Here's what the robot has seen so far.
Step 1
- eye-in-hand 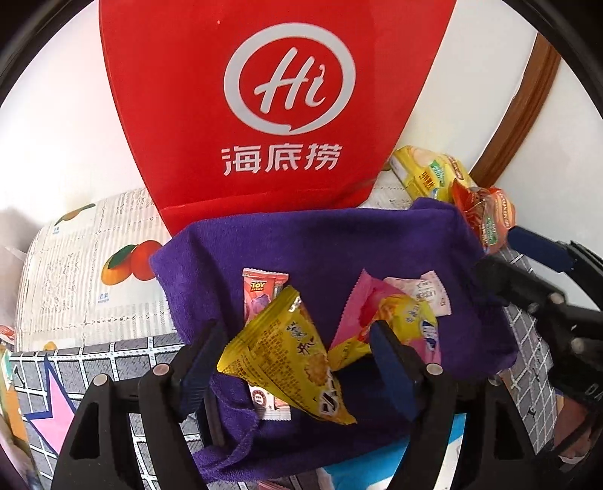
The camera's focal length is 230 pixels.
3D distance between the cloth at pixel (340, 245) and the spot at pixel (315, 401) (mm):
152
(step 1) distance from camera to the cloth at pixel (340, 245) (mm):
229
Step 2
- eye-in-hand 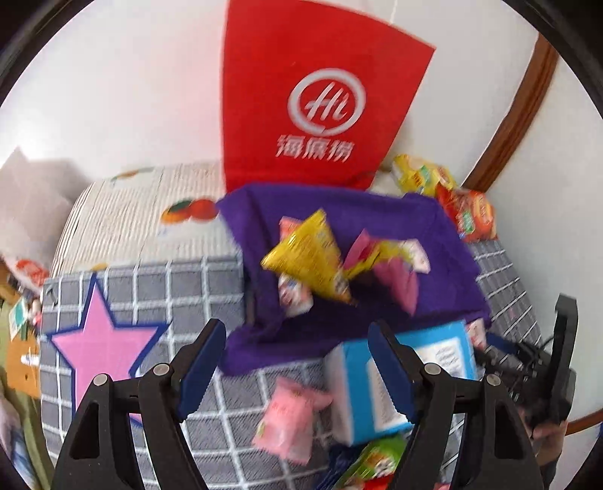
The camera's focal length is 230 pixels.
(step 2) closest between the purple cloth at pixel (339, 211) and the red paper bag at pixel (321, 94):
red paper bag
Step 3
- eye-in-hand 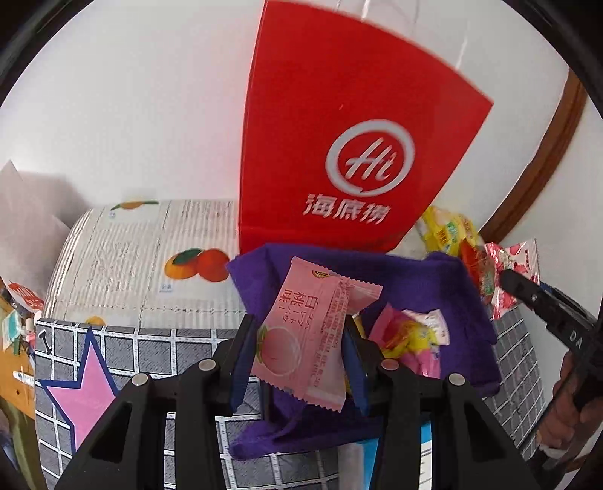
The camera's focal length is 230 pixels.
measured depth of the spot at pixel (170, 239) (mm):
274
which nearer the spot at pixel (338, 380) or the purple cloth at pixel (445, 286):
spot at pixel (338, 380)
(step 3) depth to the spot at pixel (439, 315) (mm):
270
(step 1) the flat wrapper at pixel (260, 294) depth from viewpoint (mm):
184
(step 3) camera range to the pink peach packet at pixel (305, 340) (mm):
107
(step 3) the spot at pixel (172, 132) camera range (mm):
232
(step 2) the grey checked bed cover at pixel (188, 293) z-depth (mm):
226
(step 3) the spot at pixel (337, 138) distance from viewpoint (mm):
164
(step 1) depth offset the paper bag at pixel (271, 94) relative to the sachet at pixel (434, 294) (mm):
-89
